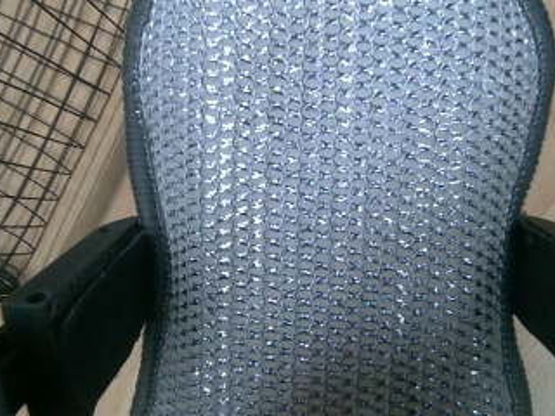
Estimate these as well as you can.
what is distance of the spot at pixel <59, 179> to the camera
185 mm
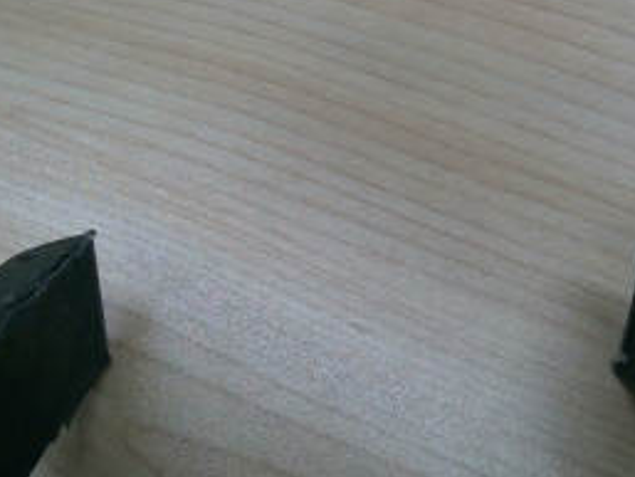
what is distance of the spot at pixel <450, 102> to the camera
134 mm
